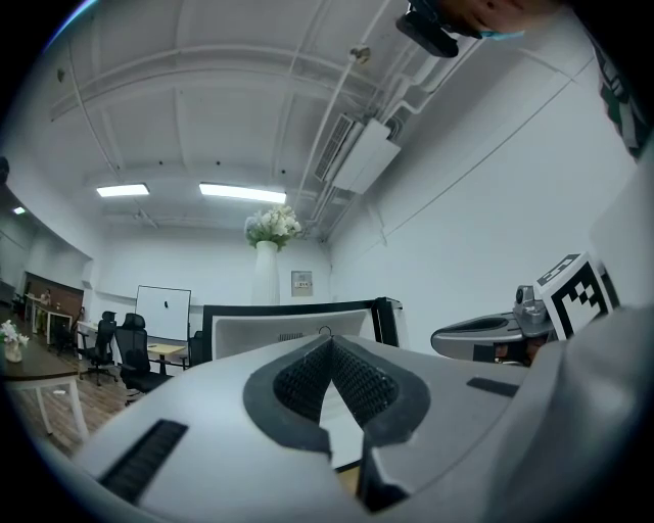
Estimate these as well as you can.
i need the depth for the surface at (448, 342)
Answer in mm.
144 mm
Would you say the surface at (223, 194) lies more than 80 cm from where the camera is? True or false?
true
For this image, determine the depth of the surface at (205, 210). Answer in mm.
2408 mm
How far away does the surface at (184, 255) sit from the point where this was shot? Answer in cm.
233.3 cm
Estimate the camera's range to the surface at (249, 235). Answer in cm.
54.1 cm
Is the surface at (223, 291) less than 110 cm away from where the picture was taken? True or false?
false
